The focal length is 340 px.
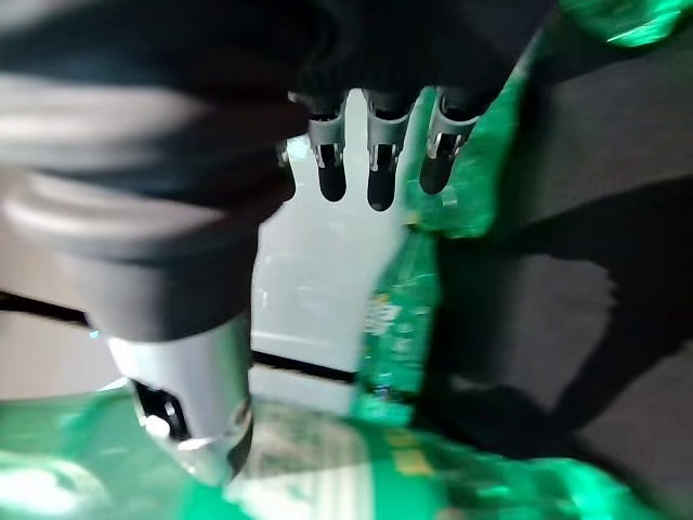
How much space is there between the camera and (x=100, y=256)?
0.052 metres

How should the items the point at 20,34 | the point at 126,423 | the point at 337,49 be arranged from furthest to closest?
1. the point at 126,423
2. the point at 337,49
3. the point at 20,34

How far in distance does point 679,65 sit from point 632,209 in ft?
0.241

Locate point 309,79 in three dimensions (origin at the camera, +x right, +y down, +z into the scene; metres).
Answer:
(-0.004, -0.040, 0.070)

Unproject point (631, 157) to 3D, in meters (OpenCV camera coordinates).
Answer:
(0.156, -0.062, 0.177)

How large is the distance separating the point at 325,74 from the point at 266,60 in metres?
0.025

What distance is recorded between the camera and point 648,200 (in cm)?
17.6

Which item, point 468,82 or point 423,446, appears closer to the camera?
point 468,82

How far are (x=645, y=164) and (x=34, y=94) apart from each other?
0.242 m

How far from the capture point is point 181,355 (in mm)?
67

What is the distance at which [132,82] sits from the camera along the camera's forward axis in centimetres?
4.0

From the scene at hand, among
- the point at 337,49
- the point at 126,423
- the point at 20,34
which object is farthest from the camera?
the point at 126,423

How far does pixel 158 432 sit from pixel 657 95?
258mm

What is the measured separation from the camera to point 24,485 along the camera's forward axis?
0.296 feet

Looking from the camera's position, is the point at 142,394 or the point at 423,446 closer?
the point at 142,394

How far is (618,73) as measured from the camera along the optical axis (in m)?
0.175

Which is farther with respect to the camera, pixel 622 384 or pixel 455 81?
pixel 622 384

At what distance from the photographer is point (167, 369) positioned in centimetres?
6.8

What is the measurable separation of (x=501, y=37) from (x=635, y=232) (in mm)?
171

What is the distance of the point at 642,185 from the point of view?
0.176 metres

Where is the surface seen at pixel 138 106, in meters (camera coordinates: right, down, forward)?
(-0.023, -0.020, 0.041)

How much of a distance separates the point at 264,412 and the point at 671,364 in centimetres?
21.0

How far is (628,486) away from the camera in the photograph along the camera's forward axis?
0.187m
